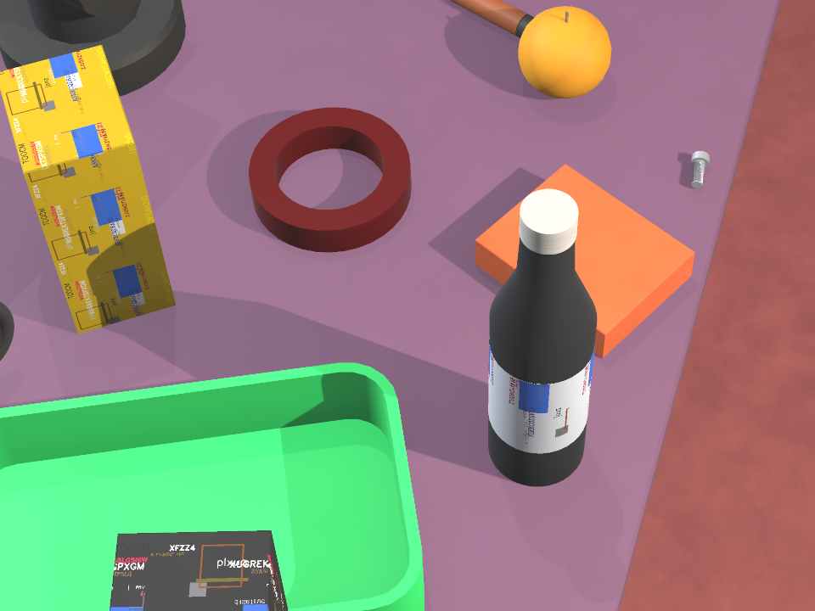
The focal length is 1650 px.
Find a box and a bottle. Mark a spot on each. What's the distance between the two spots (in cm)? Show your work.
Box: at (87, 187), depth ≈ 98.9 cm
Bottle: at (541, 350), depth ≈ 90.0 cm
Offset across the image ≈ 28.1 cm
Depth offset = 98.9 - 90.0 = 8.9 cm
Total distance = √(offset across the image² + depth offset²) = √(28.1² + 8.9²) = 29.5 cm
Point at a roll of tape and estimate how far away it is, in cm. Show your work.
Location: (335, 222)
Opposite edges: (251, 191), (410, 168)
Size in pixels = √((410 - 251)² + (191 - 168)²) = 161 px
Physical size ≈ 11.0 cm
Distance = focal length · physical size / size in pixels = 1650 · 11.0 / 161 = 112.7 cm
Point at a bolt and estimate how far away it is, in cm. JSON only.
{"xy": [699, 167], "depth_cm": 114.8}
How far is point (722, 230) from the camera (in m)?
2.070
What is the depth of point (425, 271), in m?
1.115
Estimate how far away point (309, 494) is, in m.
1.014
